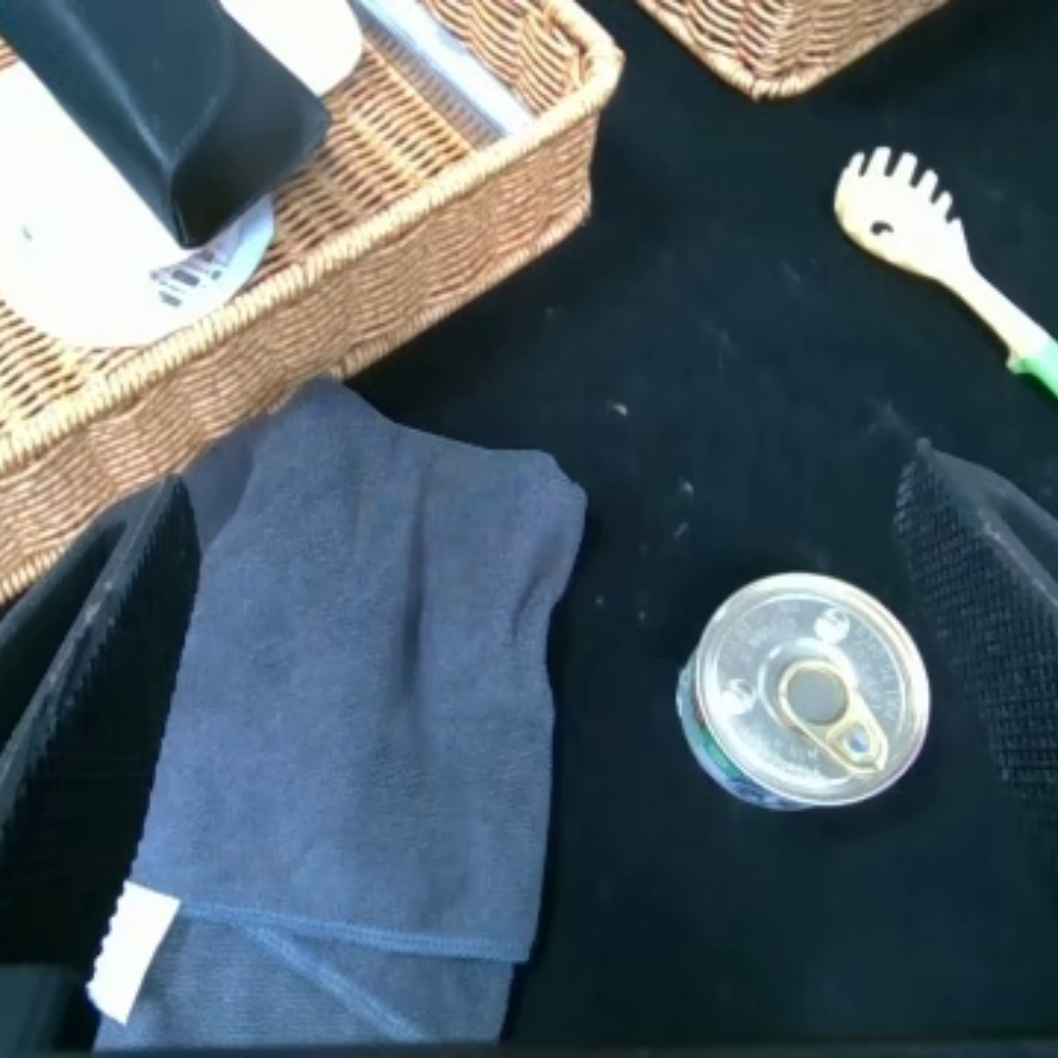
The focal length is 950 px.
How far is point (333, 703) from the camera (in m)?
0.275
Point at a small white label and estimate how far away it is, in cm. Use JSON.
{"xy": [157, 909], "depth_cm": 26.6}
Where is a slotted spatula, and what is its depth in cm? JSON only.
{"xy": [894, 216], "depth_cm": 36.1}
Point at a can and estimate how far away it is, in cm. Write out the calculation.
Location: (803, 692)
Opposite edges: (802, 574), (802, 806)
Span in pixels = 806 − 574 = 232 px
Actual span ≈ 6.7 cm
Depth = focal length × actual span ÷ span in pixels = 950 × 6.7 ÷ 232 = 27.4 cm
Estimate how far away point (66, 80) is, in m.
0.289
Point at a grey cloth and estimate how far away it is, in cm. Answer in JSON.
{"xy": [354, 774], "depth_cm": 27.1}
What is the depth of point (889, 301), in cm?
36.4
